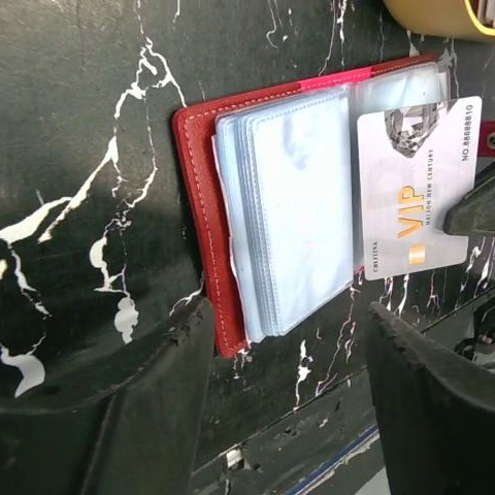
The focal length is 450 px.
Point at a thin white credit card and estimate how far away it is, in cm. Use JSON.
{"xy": [419, 139], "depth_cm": 19.1}
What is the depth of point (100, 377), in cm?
8.0
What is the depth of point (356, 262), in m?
0.227
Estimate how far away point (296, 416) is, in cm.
25.4
